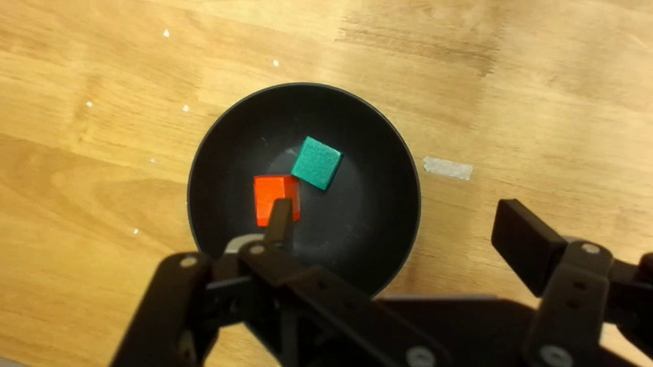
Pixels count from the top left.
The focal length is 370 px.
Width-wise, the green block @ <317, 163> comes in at 3.5 cm.
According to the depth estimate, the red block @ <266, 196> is 30.5 cm from the camera.
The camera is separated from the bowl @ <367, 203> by 32.8 cm.
